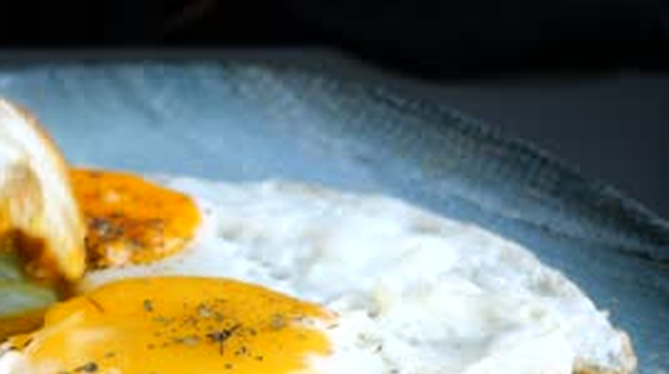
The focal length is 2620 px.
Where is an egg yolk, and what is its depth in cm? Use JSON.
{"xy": [172, 345], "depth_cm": 45.1}
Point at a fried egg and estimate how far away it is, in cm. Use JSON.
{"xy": [273, 360], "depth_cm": 44.7}
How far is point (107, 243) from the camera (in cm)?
50.0
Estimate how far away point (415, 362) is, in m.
0.459
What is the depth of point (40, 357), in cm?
44.8
